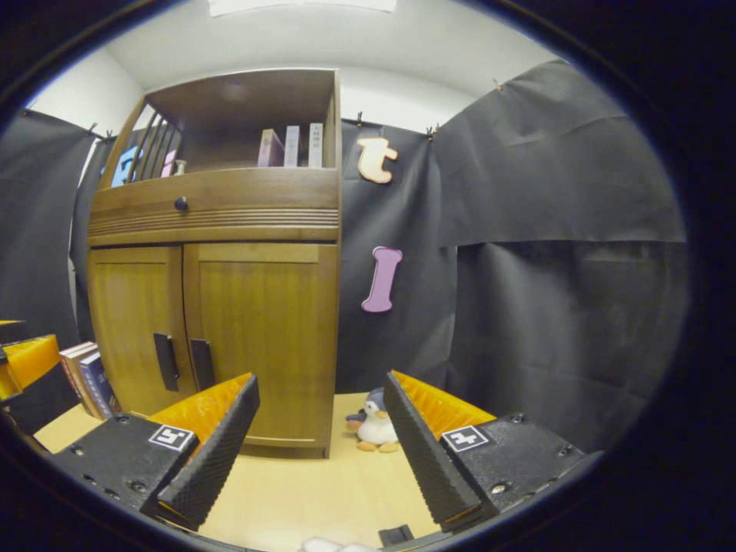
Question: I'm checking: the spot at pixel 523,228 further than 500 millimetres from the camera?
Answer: Yes.

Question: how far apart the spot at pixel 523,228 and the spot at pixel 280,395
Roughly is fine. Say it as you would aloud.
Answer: Eight hundred six millimetres.

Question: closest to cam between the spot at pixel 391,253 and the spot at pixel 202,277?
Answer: The spot at pixel 202,277.

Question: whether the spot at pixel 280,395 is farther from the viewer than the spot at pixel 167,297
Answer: Yes.

